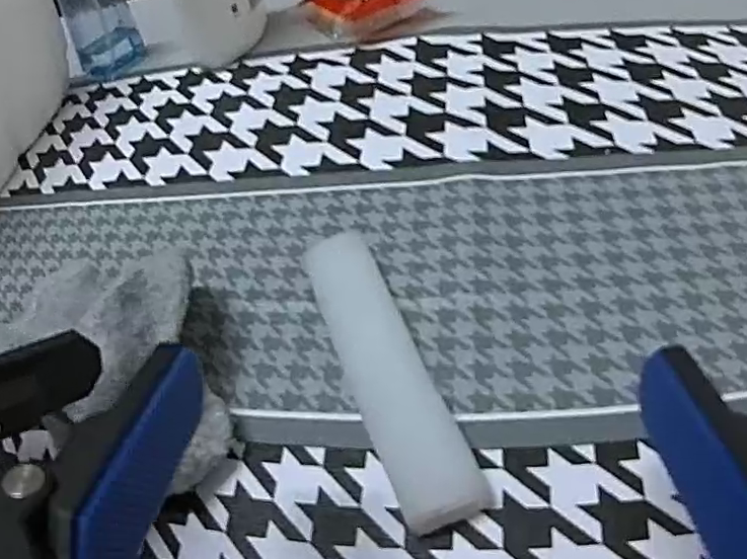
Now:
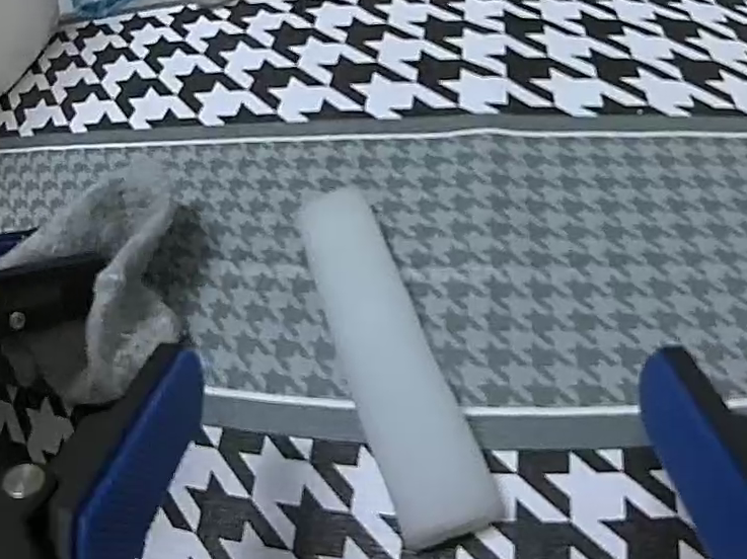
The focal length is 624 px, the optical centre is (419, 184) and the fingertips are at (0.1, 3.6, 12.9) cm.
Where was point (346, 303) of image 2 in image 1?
[349, 331]
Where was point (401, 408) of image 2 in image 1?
[401, 416]
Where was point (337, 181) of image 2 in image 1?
[337, 227]
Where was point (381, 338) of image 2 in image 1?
[381, 359]
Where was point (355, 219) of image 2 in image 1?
[355, 258]
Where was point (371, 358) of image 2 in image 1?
[373, 376]
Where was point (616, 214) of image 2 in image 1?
[585, 243]
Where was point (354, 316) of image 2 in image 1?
[357, 341]
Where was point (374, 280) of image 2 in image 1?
[374, 310]
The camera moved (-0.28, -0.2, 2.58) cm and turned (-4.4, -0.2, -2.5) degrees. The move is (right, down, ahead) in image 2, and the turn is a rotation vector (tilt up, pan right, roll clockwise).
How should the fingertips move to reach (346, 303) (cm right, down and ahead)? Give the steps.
Match in image 1: (349, 331)
Lens distortion: too large to triangulate
Depth by eye ≈ 15.6 cm
Right of the camera = (x - centre x) · depth / focal length = (346 - 419) · 15.6 / 624 = -1.8 cm
Down from the camera = (y - centre y) · depth / focal length = (303 - 184) · 15.6 / 624 = 3.0 cm
Offset = (right, down, depth) - fingertips = (-1.8, 3.0, 15.6) - (0.1, 3.6, 12.9) = (-1.9, -0.6, 2.7) cm
If I closed now, would that point be between the fingertips? no
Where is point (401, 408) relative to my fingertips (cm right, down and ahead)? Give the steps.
Match in image 1: (401, 416)
Lens distortion: small
Without the rotation = (401, 416) rotated by (4.4, 0.2, 2.5) degrees = (395, 362)
Shift in y = 362 - 408 = -46 px
Pixels from centre = 362 - 184 = 178 px
Depth = (focal length · move down - pixels from centre · move ahead) / shift = (624 · (-0.2) - 178 · 2.58) / (-46) = (-124.8 - 459.24) / (-46) = -584.04 / (-46) = 12.7 cm
Right of the camera ≈ -0.4 cm
Down from the camera ≈ 4.8 cm
Offset = (right, down, depth) - fingertips = (-0.4, 4.8, 12.7) - (0.1, 3.6, 12.9) = (-0.5, 1.2, -0.2) cm
If I closed now, would that point be between the fingertips? maybe
